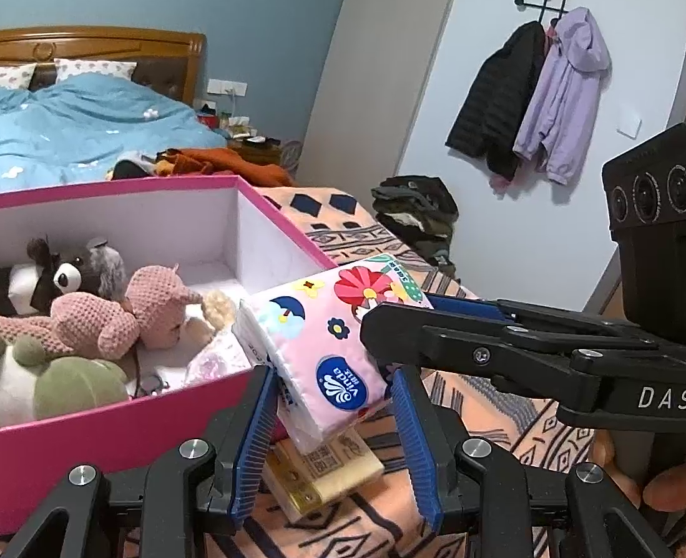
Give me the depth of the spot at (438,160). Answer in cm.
Approximately 174.5cm.
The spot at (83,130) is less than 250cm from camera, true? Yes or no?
Yes.
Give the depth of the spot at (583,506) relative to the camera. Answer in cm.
That's 5.5cm.
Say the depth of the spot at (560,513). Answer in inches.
2.4in from the camera.
